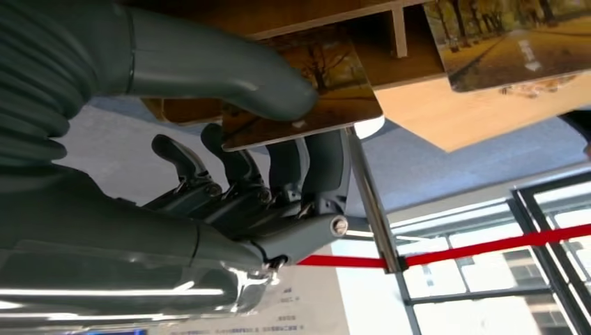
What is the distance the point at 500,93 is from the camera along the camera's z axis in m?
0.371
